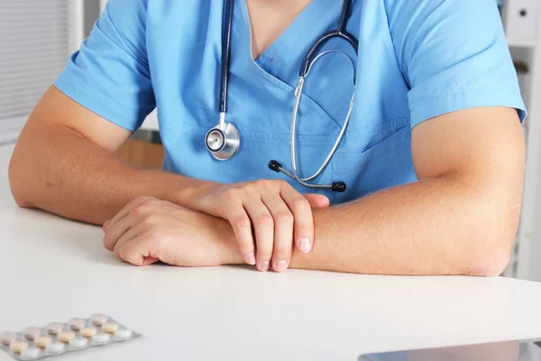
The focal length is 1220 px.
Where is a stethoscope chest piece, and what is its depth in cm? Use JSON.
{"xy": [223, 141], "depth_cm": 150.0}
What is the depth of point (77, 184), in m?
1.455
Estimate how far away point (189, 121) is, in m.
1.545
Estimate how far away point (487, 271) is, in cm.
125.6
